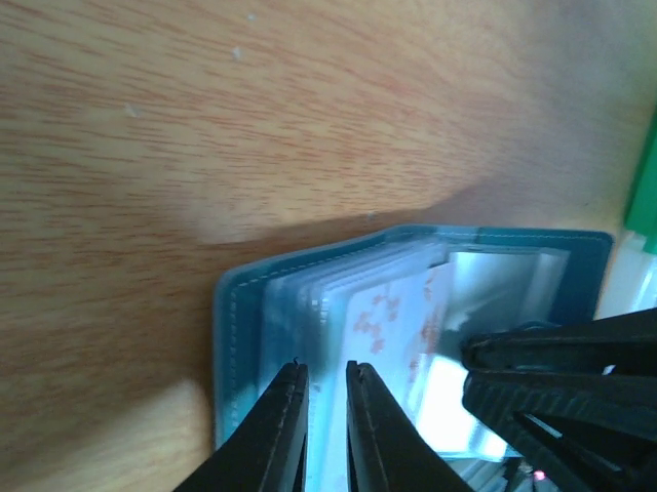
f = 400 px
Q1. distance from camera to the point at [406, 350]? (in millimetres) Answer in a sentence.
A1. The point at [406, 350] sits about 126 mm away.

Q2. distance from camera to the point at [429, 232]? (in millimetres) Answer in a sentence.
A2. The point at [429, 232] sits about 139 mm away.

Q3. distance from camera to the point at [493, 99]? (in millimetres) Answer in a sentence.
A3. The point at [493, 99] sits about 151 mm away.

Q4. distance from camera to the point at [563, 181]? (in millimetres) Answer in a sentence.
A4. The point at [563, 181] sits about 236 mm away.

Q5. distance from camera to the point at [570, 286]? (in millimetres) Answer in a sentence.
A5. The point at [570, 286] sits about 152 mm away.

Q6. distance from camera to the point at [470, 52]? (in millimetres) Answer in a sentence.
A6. The point at [470, 52] sits about 132 mm away.

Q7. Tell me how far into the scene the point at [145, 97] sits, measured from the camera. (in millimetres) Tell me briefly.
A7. Approximately 70 mm.

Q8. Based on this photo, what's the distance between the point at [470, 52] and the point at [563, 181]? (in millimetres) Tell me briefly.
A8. Close to 142 mm.

